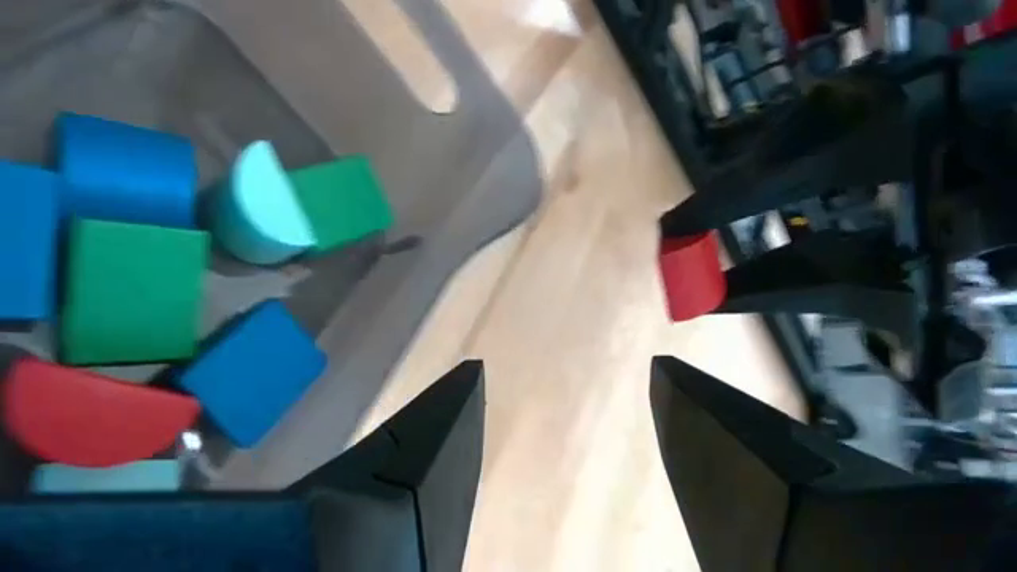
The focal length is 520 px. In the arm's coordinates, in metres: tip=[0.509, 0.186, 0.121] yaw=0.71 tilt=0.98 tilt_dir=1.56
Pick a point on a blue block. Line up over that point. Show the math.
Blue block: at (29, 185)
Spot straight below the gripper: (310, 410)
Error right in the picture ≈ -0.091 m
Error up in the picture ≈ 0.044 m
Picture right, in the arm's axes = (cos(yaw), sin(yaw)) = (cos(0.71), sin(0.71)) = (0.758, 0.652)
Picture up, in the arm's axes = (-sin(yaw), cos(yaw)) = (-0.652, 0.758)
Move = error right · picture right + error up · picture up = -0.091 · (0.758, 0.652) + 0.044 · (-0.652, 0.758) = (-0.098, -0.026) m
New position = tip + move = (0.509, 0.186) + (-0.098, -0.026) = (0.411, 0.160) m
Length of the move = √((-0.098)² + (-0.026)²) = 0.101 m
Lined up before the move (within 0.02 m)? 0.101 ≥ 0.02, so no
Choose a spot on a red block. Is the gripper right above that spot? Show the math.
Red block: at (86, 420)
Spot straight below the gripper: (310, 410)
Error right in the picture ≈ -0.069 m
Error up in the picture ≈ -0.009 m
Picture right, in the arm's axes = (cos(yaw), sin(yaw)) = (cos(0.71), sin(0.71)) = (0.758, 0.652)
Picture up, in the arm's axes = (-sin(yaw), cos(yaw)) = (-0.652, 0.758)
Move = error right · picture right + error up · picture up = -0.069 · (0.758, 0.652) + (-0.009) · (-0.652, 0.758) = (-0.046, -0.052) m
New position = tip + move = (0.509, 0.186) + (-0.046, -0.052) = (0.463, 0.134) m
Length of the move = √((-0.046)² + (-0.052)²) = 0.069 m
Lined up (within 0.02 m)? 0.069 ≥ 0.02, so no
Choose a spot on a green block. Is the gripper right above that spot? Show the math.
Green block: at (135, 262)
Spot straight below the gripper: (310, 410)
Error right in the picture ≈ -0.068 m
Error up in the picture ≈ 0.030 m
Picture right, in the arm's axes = (cos(yaw), sin(yaw)) = (cos(0.71), sin(0.71)) = (0.758, 0.652)
Picture up, in the arm's axes = (-sin(yaw), cos(yaw)) = (-0.652, 0.758)
Move = error right · picture right + error up · picture up = -0.068 · (0.758, 0.652) + 0.030 · (-0.652, 0.758) = (-0.071, -0.022) m
New position = tip + move = (0.509, 0.186) + (-0.071, -0.022) = (0.438, 0.164) m
Length of the move = √((-0.071)² + (-0.022)²) = 0.074 m
Lined up (within 0.02 m)? 0.074 ≥ 0.02, so no
